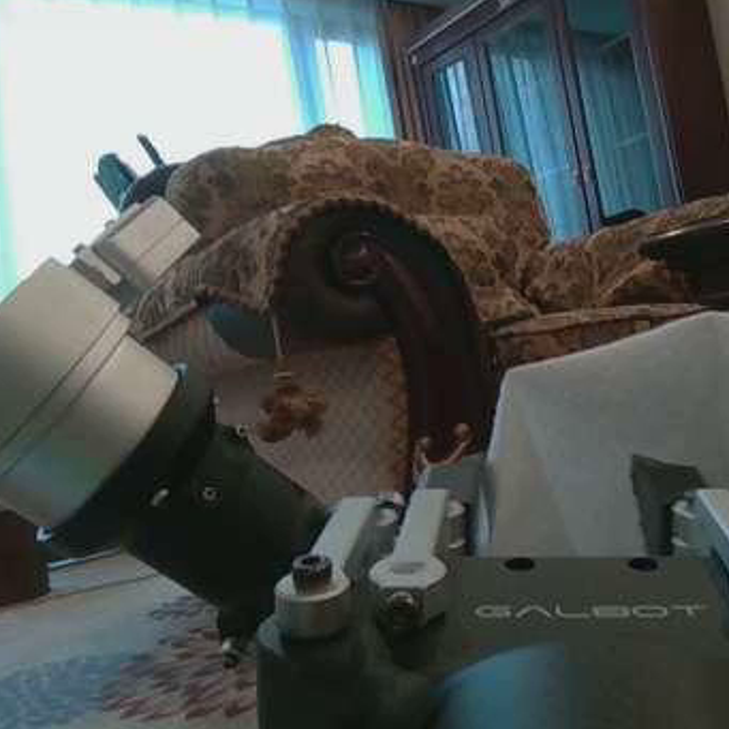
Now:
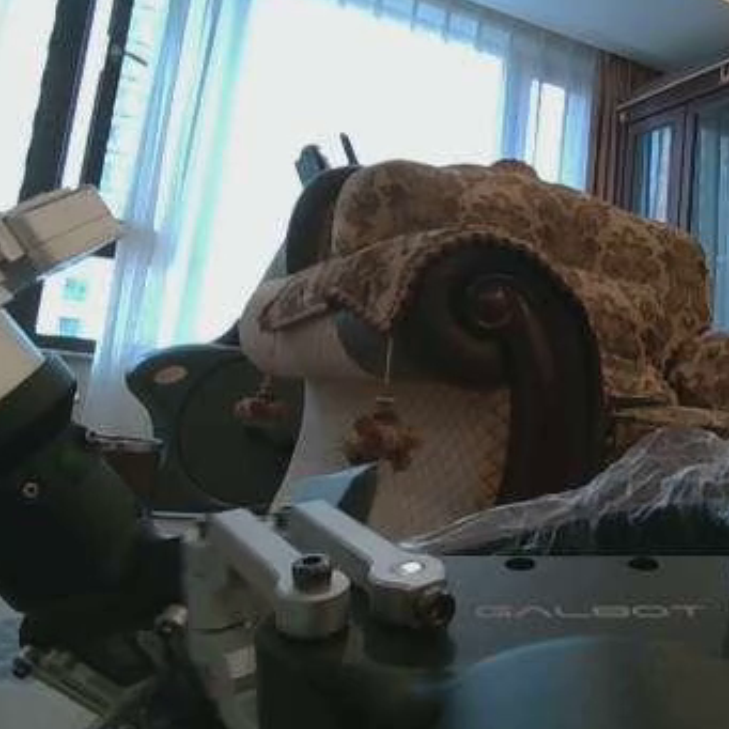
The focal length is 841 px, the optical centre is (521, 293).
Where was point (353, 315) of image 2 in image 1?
[228, 305]
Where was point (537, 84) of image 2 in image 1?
[321, 43]
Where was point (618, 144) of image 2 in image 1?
[417, 87]
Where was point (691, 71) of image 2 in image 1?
[470, 2]
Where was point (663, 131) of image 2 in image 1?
[457, 66]
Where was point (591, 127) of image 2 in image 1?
[386, 75]
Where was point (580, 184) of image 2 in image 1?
[390, 134]
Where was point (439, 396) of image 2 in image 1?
[331, 360]
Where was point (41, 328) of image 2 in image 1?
out of view
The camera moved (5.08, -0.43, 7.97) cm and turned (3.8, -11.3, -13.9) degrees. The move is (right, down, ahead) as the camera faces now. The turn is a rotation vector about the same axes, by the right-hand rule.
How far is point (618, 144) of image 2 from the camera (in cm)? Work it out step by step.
Same point in image 1: (417, 87)
Lens distortion: small
With the camera's turn undone = (417, 87) rotated by (-3.8, 11.3, 13.9) degrees = (627, 146)
Parallax in x = 627 - 618 = 9 px, too small to triangulate
Depth by eye ≈ 429.1 cm
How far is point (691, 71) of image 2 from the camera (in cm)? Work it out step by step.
Same point in image 1: (470, 2)
Lens distortion: small
With the camera's turn undone = (470, 2) rotated by (-3.8, 11.3, 13.9) degrees = (699, 75)
Parallax in x = 699 - 691 = 8 px, too small to triangulate
Depth by eye ≈ 376.4 cm
